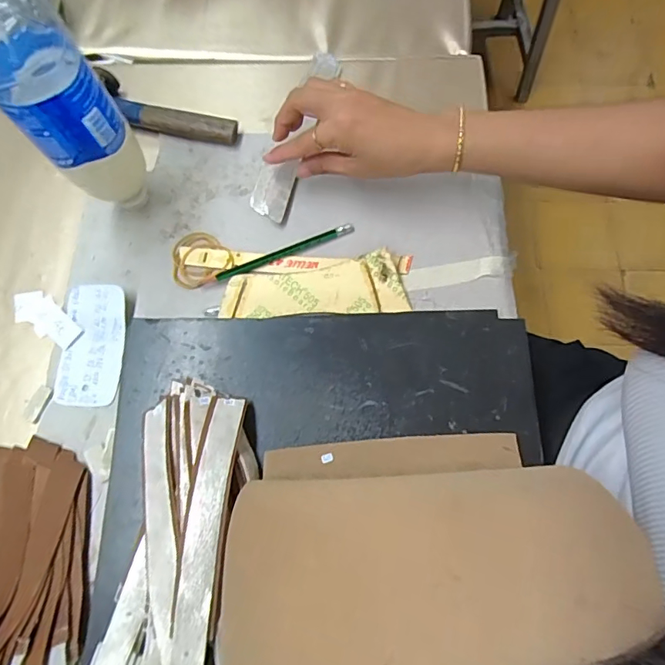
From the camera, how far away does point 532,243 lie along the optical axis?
123.0 cm

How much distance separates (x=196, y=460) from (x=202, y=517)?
36 mm

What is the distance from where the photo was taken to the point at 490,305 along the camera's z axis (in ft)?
1.393

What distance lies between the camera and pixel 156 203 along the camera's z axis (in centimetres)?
45.4

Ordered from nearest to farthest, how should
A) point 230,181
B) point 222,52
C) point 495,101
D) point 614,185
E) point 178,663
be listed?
1. point 178,663
2. point 614,185
3. point 230,181
4. point 222,52
5. point 495,101

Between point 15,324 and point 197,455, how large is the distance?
9.22 inches

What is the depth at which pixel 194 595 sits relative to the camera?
0.274 metres

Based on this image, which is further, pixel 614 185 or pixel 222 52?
pixel 222 52

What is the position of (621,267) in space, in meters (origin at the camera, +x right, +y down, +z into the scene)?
(0.719, -0.161, 1.222)

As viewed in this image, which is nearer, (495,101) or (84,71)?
(84,71)

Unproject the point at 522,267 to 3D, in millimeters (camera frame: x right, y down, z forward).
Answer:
(493, -170, 1267)

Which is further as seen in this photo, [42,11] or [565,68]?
[565,68]

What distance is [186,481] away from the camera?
0.998ft

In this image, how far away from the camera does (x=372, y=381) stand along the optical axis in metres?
0.359

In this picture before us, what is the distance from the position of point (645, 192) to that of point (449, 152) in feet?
0.499

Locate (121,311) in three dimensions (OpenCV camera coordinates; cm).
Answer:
(-18.1, -1.8, 41.2)

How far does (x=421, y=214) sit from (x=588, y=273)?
0.989m

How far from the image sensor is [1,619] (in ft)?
1.084

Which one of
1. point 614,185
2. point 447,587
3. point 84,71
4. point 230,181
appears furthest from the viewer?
point 230,181

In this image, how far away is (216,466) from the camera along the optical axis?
309mm

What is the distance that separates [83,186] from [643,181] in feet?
1.439

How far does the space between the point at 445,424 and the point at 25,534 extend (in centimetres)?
31.8

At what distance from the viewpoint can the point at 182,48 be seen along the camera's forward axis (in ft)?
1.711
